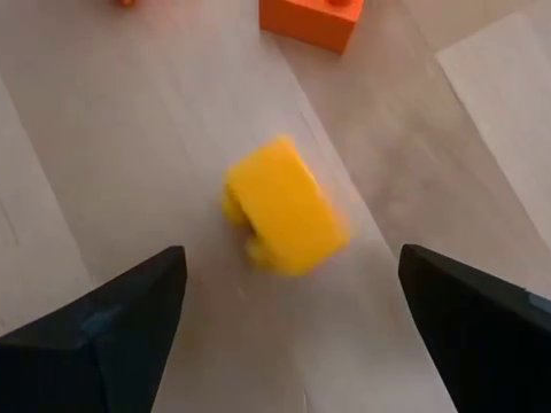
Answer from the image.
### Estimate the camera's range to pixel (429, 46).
13.5 cm

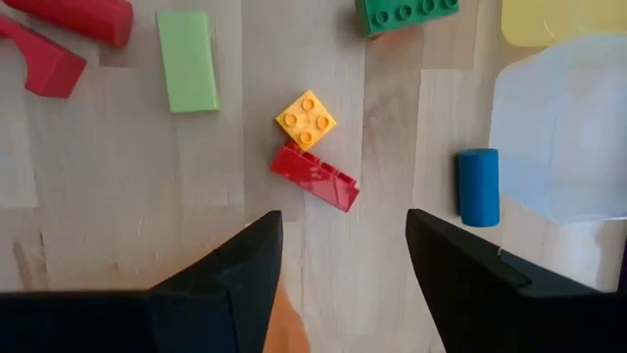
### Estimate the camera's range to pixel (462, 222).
27.5 cm

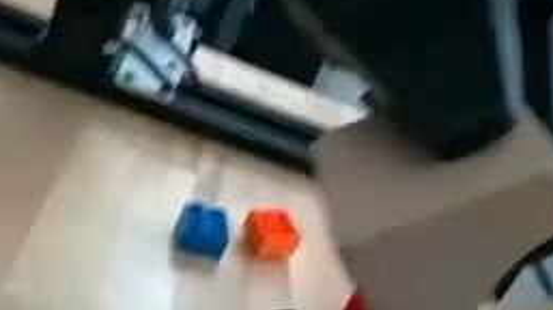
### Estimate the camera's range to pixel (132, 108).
63.3 cm

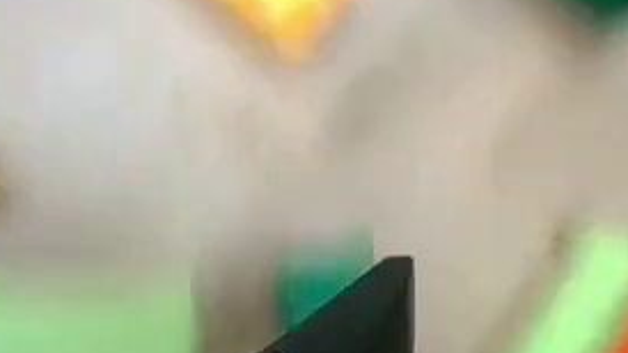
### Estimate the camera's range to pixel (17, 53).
21.1 cm

